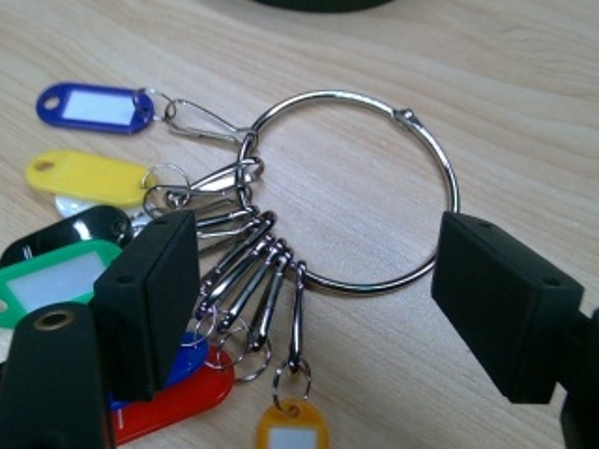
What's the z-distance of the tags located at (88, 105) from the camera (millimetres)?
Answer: About 159 millimeters.
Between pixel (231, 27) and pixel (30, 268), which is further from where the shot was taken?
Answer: Pixel (231, 27).
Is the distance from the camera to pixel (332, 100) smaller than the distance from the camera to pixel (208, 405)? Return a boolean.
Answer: False
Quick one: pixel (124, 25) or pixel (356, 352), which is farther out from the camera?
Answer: Pixel (124, 25).
